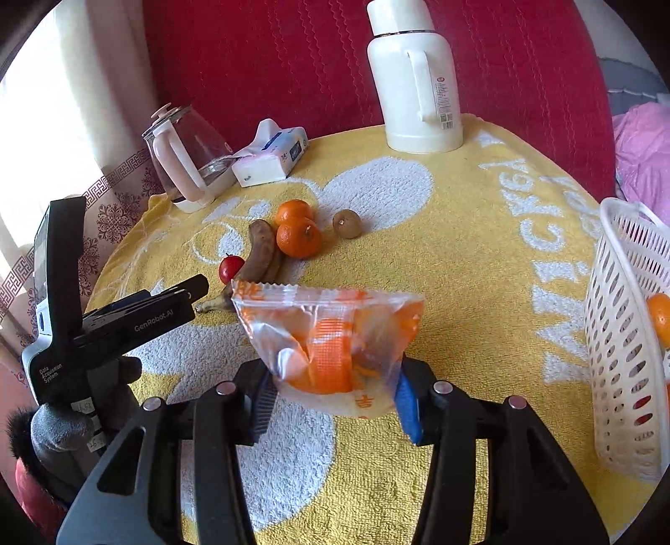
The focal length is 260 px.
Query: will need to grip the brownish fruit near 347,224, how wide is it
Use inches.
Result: About 1.0 in
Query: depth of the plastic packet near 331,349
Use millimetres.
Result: About 84 mm
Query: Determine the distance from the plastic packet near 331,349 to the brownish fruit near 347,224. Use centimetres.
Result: About 15.7 cm
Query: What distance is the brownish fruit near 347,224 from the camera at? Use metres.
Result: About 0.224 m
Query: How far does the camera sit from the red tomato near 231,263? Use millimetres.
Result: About 226 mm
